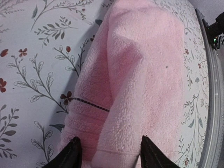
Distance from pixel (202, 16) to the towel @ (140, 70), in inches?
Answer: They're about 29.2 inches apart.
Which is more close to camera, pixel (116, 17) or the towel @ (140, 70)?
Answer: The towel @ (140, 70) is in front.
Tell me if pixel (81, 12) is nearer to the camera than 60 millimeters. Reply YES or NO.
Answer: NO.
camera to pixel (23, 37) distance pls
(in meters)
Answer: The camera is 0.112 meters from pixel (23, 37).
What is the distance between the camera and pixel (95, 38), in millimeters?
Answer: Somewhere near 141 millimeters.
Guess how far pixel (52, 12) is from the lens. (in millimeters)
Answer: About 135 millimeters.
